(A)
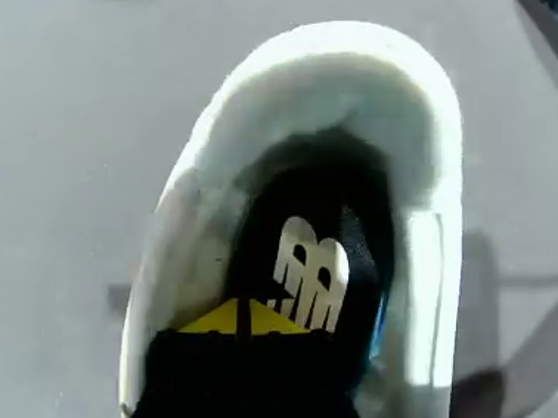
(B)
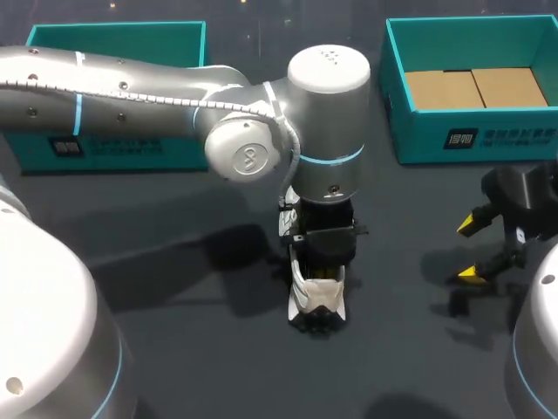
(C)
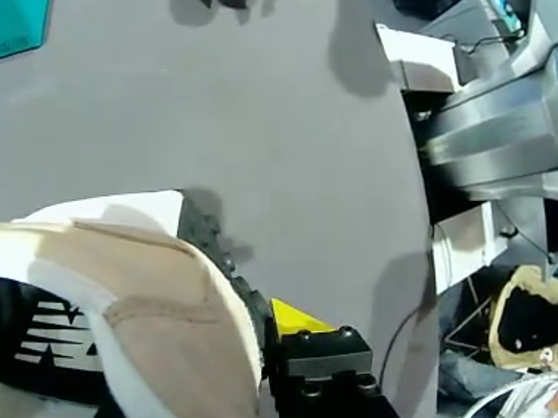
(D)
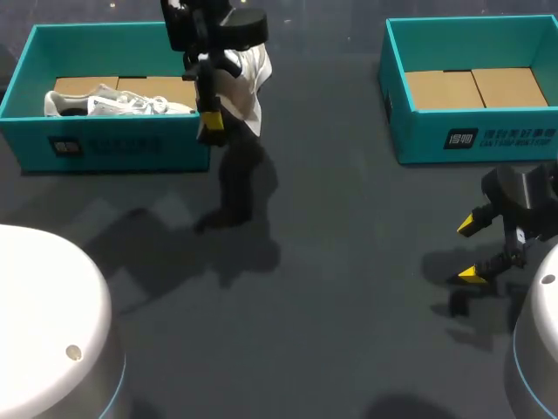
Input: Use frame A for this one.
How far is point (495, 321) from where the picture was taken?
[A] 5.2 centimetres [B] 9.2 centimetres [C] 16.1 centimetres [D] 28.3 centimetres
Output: [C] 16.1 centimetres
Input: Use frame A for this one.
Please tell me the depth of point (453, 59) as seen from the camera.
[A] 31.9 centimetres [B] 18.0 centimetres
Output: [B] 18.0 centimetres
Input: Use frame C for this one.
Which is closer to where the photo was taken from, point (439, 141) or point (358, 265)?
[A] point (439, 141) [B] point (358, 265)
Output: [B] point (358, 265)
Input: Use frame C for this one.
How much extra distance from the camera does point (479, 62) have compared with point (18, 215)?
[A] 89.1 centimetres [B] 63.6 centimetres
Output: [B] 63.6 centimetres
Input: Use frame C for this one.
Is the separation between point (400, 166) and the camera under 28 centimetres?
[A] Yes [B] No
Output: [B] No
